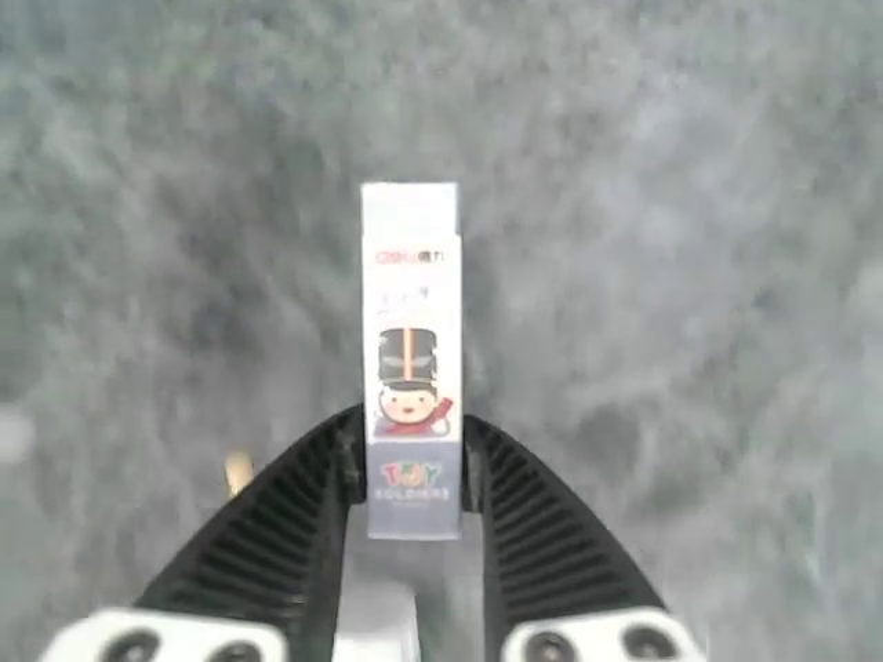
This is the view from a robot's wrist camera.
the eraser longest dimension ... 0.067 m
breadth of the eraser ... 0.018 m
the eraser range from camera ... 0.112 m
